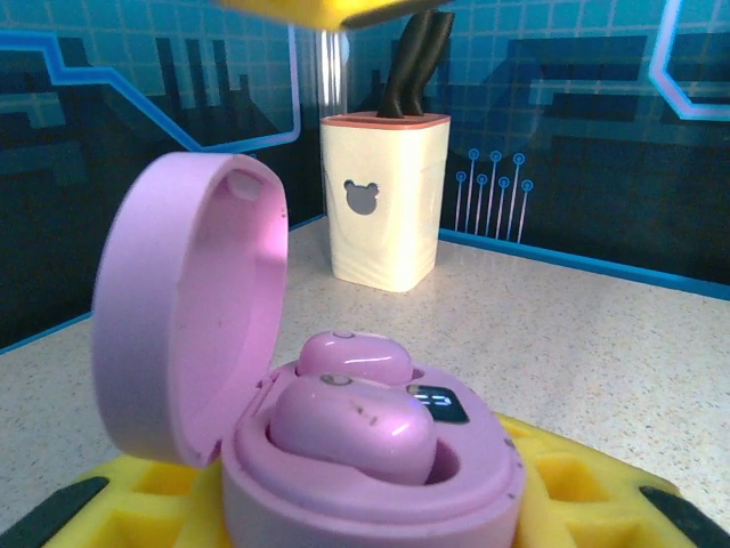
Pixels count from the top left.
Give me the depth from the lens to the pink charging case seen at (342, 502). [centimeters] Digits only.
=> 4.6
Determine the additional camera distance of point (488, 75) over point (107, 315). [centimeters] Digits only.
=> 62.3
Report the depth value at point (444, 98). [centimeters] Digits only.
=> 71.6
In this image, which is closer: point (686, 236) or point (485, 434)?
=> point (485, 434)
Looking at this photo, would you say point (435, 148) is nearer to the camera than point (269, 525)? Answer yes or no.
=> No
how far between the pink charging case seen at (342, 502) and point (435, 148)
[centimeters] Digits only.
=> 51.1
